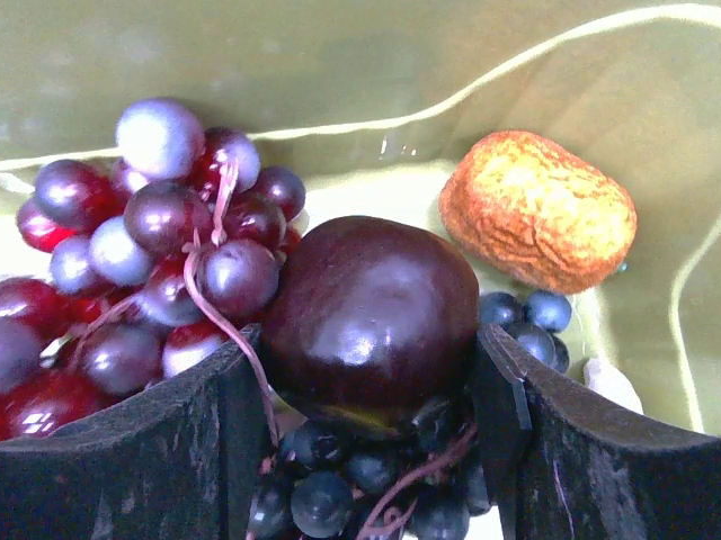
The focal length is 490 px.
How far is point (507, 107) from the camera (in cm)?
15.4
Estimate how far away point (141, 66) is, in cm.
11.2
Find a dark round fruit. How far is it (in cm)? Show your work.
Position in the image: (370, 323)
Opposite edges: (338, 422), (408, 226)
Size in the image = √((408 - 338)² + (422 - 226)²) = 208 px
Actual size ≈ 5.5 cm
Depth = focal length · actual size / size in the image = 490 · 5.5 / 208 = 13.0 cm
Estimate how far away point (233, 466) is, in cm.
10.7
